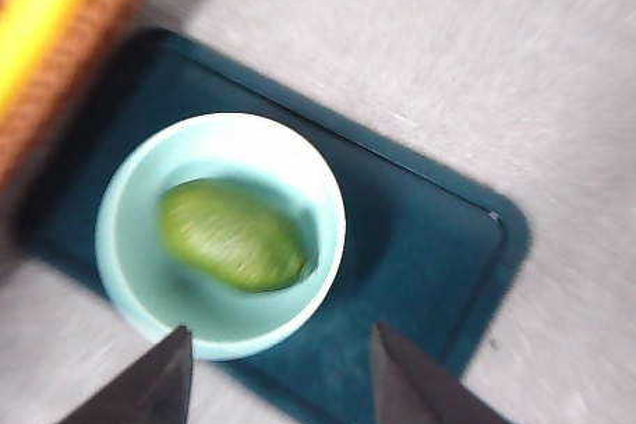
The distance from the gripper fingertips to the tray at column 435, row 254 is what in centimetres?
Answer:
Measured at the fingertips, my distance to the tray at column 435, row 254 is 24 centimetres.
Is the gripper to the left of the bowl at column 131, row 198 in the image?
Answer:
No
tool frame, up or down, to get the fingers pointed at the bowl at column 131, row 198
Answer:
To aim directly at the bowl at column 131, row 198, the end effector must shift, in its own frame, down.
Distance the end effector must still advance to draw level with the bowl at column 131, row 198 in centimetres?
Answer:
The remaining forward travel before the fingers are even with the bowl at column 131, row 198 is 20 centimetres.
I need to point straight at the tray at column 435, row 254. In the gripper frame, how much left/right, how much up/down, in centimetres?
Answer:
In the gripper frame, pointing the fingers straight at the tray at column 435, row 254 calls for a shift of 9 centimetres right and 8 centimetres down.
